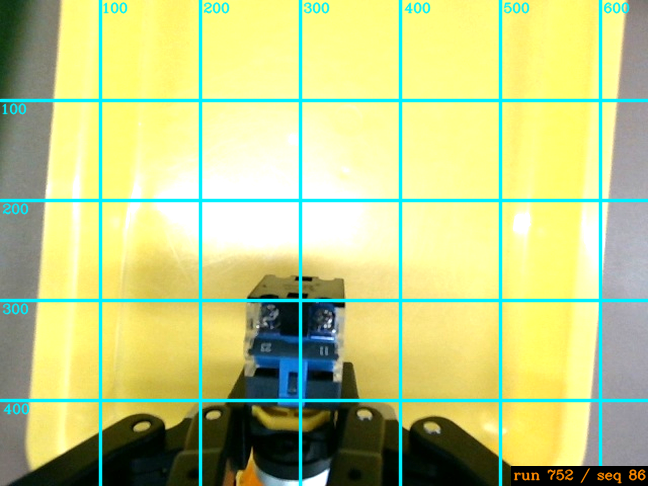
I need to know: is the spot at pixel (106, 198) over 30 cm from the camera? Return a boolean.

false

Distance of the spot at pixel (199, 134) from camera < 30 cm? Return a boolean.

true

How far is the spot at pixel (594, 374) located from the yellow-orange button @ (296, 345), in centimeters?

approximately 20.7 cm

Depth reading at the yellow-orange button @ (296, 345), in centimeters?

approximately 12.0 cm

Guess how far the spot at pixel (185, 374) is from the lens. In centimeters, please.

approximately 20.0 cm

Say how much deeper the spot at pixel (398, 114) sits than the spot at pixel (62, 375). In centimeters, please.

approximately 4.3 cm

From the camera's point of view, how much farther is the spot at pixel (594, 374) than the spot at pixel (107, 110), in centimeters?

approximately 5.0 cm

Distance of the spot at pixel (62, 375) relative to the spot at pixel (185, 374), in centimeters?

approximately 5.4 cm

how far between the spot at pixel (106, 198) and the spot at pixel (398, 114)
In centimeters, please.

approximately 15.4 cm

